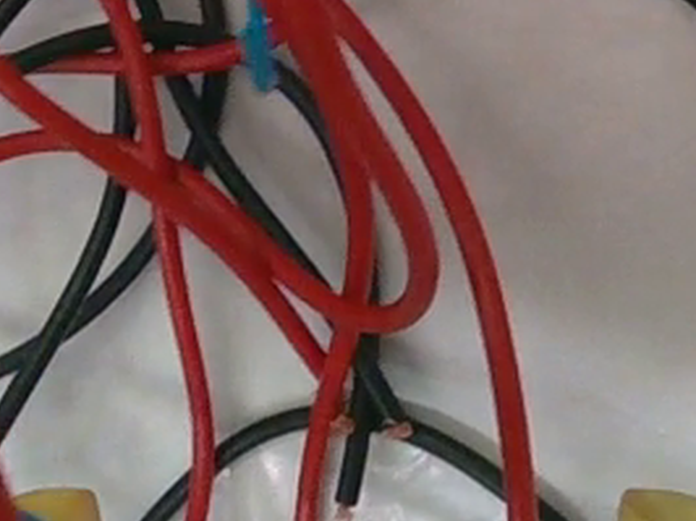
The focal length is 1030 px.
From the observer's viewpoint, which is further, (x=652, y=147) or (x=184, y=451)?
(x=184, y=451)

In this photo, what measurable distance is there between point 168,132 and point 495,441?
63mm

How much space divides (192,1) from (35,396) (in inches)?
2.74

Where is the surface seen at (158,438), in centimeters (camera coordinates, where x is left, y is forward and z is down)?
(2.9, 15.9, 2.7)

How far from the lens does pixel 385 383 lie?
0.455 ft

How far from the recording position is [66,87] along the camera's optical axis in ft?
0.506

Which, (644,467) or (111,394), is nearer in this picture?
(644,467)

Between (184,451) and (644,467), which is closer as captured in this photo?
(644,467)

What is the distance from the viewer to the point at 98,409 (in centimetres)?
16.3

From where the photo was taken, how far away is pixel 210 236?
129 mm

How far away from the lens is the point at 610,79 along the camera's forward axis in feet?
0.404

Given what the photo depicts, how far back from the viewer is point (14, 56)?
0.136 m

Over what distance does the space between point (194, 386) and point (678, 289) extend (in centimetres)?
6.8

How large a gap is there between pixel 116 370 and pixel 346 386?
0.134 ft

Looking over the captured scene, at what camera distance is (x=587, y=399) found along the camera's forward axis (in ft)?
0.432

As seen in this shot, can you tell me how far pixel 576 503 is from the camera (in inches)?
5.31

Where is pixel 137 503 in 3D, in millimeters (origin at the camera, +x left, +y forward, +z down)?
(33, 163, 38)

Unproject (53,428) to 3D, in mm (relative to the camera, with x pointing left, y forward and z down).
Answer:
(47, 167, 27)

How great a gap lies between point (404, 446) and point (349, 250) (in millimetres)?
29

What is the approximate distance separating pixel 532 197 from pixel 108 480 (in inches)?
3.23

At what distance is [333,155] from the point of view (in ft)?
0.447
